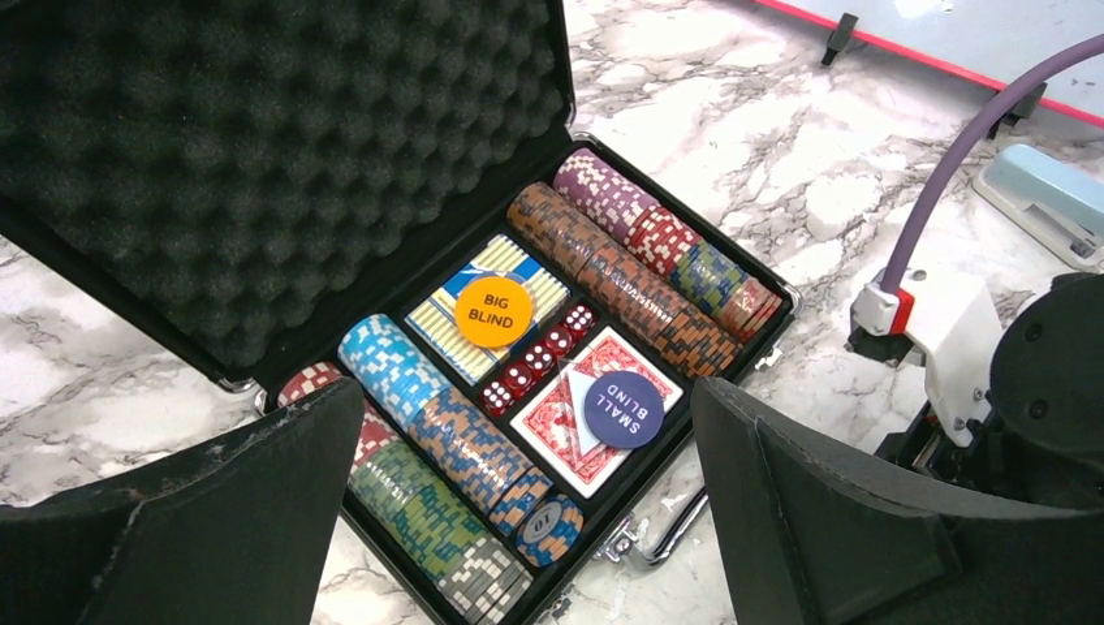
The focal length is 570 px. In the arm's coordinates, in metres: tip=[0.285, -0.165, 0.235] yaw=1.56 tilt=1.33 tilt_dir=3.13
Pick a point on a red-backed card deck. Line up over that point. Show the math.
Red-backed card deck: pixel (546, 426)
Spot straight below the gripper: (533, 495)
Gap right in the image ≈ 0.007 m
Gap up in the image ≈ 0.044 m
Image right, in the arm's axes = (cos(yaw), sin(yaw)) = (cos(1.56), sin(1.56)) = (0.011, 1.000)
Image up, in the arm's axes = (-sin(yaw), cos(yaw)) = (-1.000, 0.011)
Move = gap right · image right + gap up · image up = 0.007 · (0.011, 1.000) + 0.044 · (-1.000, 0.011) = (-0.044, 0.007) m
Target = tip + move = (0.285, -0.165) + (-0.044, 0.007) = (0.241, -0.158) m
Length of the move = √((-0.044)² + 0.007²) = 0.045 m
Lined up to begin with (within 0.02 m)? 0.045 ≥ 0.02, so no
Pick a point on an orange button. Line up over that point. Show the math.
Orange button: pixel (492, 302)
Spot straight below the gripper: (533, 495)
Gap right in the image ≈ -0.028 m
Gap up in the image ≈ 0.120 m
Image right, in the arm's axes = (cos(yaw), sin(yaw)) = (cos(1.56), sin(1.56)) = (0.011, 1.000)
Image up, in the arm's axes = (-sin(yaw), cos(yaw)) = (-1.000, 0.011)
Move = gap right · image right + gap up · image up = -0.028 · (0.011, 1.000) + 0.120 · (-1.000, 0.011) = (-0.120, -0.027) m
Target = tip + move = (0.285, -0.165) + (-0.120, -0.027) = (0.165, -0.192) m
Length of the move = √((-0.120)² + (-0.027)²) = 0.123 m
Lined up to begin with (within 0.02 m)? 0.123 ≥ 0.02, so no
